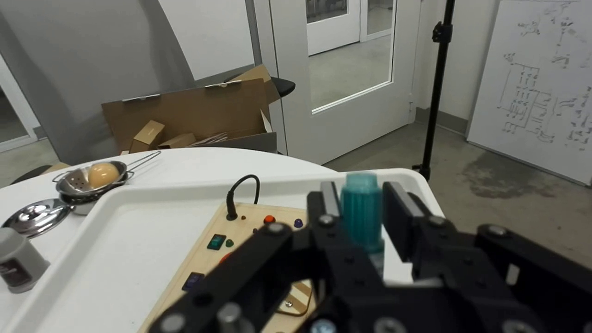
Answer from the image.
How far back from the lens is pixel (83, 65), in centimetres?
84.6

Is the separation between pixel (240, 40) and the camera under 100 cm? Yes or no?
No

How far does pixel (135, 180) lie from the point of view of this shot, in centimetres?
57.6

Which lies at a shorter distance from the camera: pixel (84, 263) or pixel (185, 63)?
pixel (84, 263)

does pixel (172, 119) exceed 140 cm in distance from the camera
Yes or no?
No

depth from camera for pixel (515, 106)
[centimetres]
174.3

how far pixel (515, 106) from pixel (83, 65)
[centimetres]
188.8

